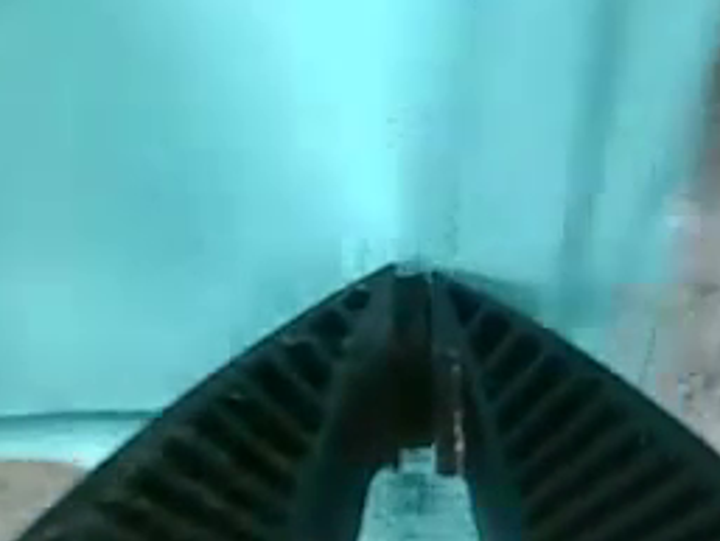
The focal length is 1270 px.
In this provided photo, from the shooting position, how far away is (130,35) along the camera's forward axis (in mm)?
143

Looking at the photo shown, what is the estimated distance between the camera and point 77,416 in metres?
0.180

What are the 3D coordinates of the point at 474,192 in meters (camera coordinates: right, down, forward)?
(0.013, -0.009, 0.144)

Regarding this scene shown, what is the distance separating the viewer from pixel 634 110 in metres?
0.134

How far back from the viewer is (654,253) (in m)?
0.148

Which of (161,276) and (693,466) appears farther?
(161,276)

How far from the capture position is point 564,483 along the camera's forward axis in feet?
0.337

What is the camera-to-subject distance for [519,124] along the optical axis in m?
0.139

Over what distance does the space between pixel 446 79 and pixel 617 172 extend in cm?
2.2

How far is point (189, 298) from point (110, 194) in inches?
0.66

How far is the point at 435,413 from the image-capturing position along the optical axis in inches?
5.03

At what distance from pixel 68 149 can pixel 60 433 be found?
0.045 m

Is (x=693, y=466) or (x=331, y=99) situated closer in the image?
(x=693, y=466)

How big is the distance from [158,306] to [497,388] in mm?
64

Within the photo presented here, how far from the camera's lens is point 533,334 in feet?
0.395

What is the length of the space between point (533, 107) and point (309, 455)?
0.165ft

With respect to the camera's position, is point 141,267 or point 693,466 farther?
point 141,267

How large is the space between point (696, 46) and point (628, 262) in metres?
0.030

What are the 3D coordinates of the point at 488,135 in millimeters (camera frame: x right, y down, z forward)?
(14, -15, 140)

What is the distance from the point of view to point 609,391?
113 millimetres

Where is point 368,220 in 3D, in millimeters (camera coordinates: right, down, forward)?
(1, -6, 150)
